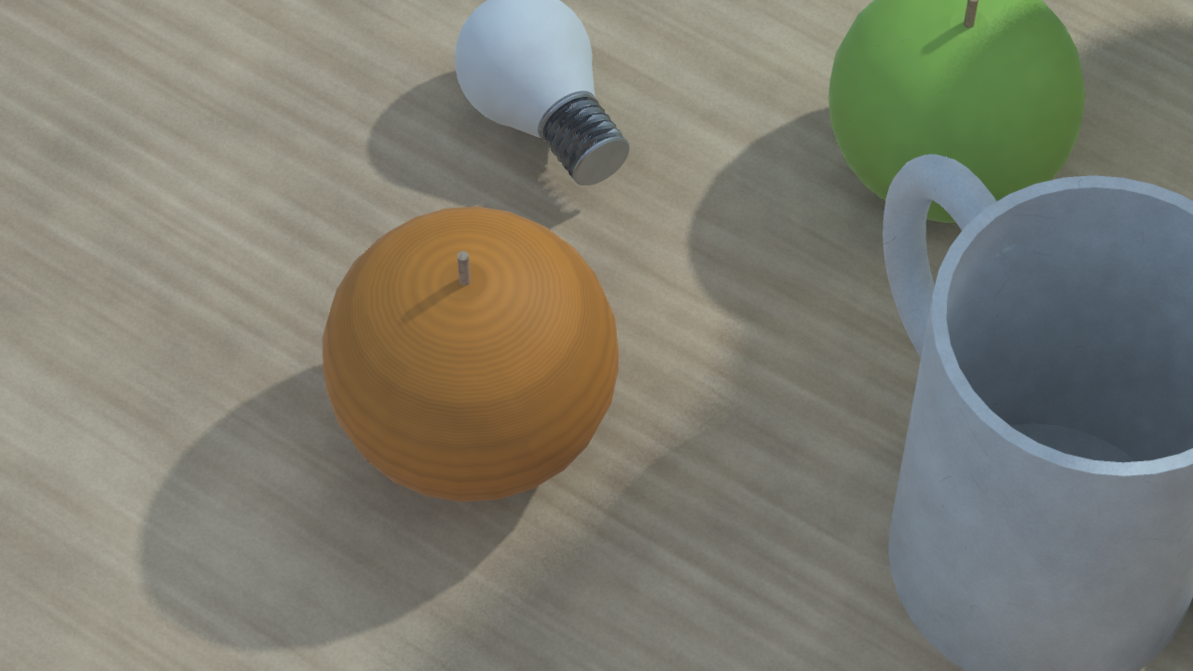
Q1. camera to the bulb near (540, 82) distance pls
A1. 27.5in

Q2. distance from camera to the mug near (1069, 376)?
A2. 25.8in

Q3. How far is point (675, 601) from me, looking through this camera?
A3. 25.8in

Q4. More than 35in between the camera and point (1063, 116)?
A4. nope

